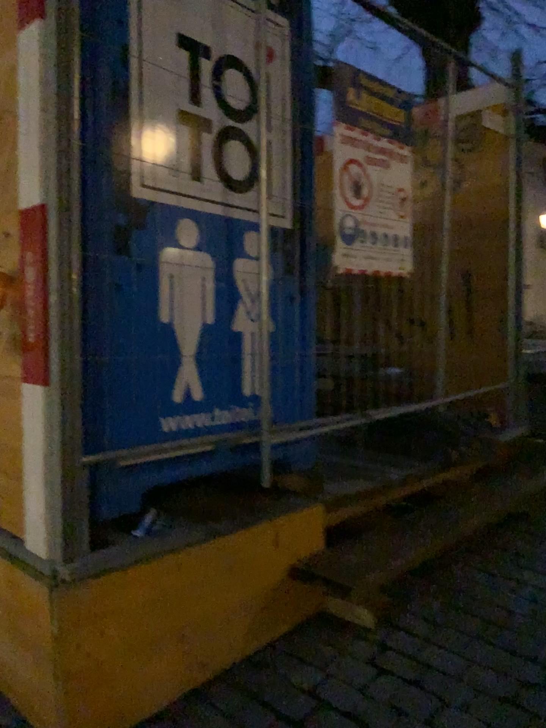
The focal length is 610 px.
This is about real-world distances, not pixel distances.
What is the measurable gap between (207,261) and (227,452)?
2.38 ft

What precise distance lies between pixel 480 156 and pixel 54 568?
3.41 metres

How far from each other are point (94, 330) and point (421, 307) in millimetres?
2879

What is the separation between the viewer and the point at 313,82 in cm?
250

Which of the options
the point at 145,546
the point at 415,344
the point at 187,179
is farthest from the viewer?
the point at 415,344

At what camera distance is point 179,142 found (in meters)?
2.06

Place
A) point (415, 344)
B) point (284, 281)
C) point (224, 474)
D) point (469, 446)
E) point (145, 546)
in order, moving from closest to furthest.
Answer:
point (145, 546)
point (284, 281)
point (224, 474)
point (469, 446)
point (415, 344)

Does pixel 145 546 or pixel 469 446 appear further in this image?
pixel 469 446

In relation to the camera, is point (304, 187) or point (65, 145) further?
point (304, 187)

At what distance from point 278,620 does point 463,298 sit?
8.20 ft

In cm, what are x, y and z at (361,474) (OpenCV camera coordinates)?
(43, 57, 292)

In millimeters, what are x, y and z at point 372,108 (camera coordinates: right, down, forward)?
(449, -1104, 2703)

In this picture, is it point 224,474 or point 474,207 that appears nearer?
point 224,474

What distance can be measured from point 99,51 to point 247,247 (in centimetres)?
82

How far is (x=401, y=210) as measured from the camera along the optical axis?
9.64 feet

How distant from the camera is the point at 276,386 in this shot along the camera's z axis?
245 centimetres

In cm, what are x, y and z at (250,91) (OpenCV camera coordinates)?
(-8, -101, 232)

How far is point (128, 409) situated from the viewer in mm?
1938

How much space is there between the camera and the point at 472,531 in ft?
9.72

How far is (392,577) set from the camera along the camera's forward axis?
2.34 meters

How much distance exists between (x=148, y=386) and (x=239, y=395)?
0.43 m

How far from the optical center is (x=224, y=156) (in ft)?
7.29

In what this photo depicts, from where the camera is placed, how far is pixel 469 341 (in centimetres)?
392
